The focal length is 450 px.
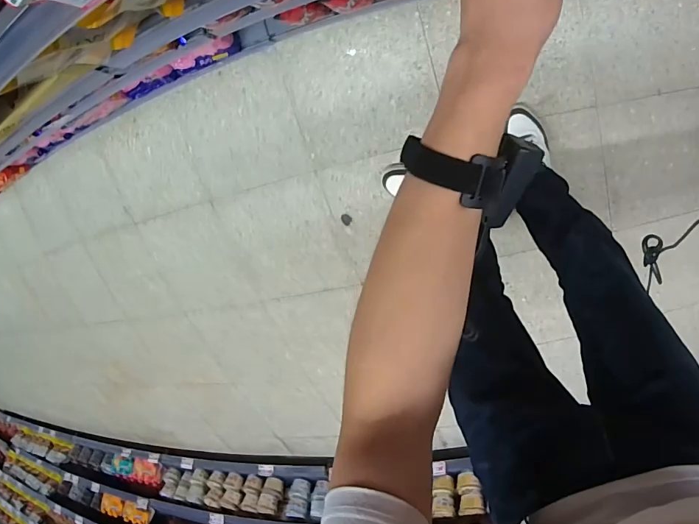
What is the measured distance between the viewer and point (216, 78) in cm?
117.1

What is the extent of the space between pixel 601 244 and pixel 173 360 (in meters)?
1.800

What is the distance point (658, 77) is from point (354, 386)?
3.666ft

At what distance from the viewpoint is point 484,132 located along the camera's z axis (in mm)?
270

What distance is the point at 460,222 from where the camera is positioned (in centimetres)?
28.8

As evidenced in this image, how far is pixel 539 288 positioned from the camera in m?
1.287

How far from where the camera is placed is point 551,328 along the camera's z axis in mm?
1369

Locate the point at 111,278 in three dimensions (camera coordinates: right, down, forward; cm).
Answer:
(-101.4, 10.5, 171.2)

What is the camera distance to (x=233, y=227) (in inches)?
56.29

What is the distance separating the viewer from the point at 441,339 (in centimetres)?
30.4

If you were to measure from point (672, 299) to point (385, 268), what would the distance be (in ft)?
4.557

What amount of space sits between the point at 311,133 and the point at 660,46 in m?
0.959

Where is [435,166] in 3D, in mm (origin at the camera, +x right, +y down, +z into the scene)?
(55, -62, 287)

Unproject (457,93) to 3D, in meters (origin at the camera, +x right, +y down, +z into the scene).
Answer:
(0.068, -0.111, 0.278)

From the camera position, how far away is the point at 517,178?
315mm

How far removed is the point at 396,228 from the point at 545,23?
171mm

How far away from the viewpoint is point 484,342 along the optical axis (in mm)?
652
